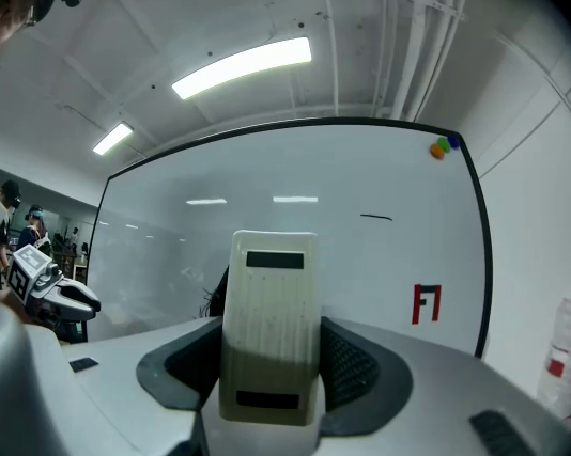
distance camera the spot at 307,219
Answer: The spot at 307,219 sits about 25.5 centimeters away.
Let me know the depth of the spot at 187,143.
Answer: Roughly 38.3 centimeters from the viewpoint.
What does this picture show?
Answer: A gripper with dark pads holds a pale rectangular object with black strips in front of a large whiteboard, with people and another white gripper-like device off to the left.
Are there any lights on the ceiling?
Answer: Yes, there are lit rectangular lights on the ceiling.
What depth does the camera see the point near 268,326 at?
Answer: Somewhere near 7.3 centimeters.
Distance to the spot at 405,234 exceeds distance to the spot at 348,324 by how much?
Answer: That's about 14.3 centimeters.
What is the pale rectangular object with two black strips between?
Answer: The dark gripper pads
